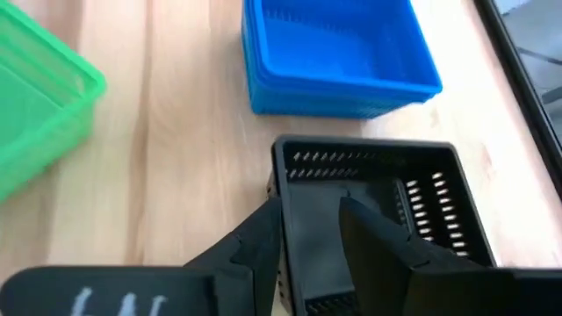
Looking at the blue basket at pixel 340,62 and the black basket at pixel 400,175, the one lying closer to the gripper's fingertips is the black basket.
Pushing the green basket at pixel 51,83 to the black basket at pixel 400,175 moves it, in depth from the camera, farther
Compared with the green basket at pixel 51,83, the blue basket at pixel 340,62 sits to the right in the photo.
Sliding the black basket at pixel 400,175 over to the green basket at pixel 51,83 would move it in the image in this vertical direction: up.
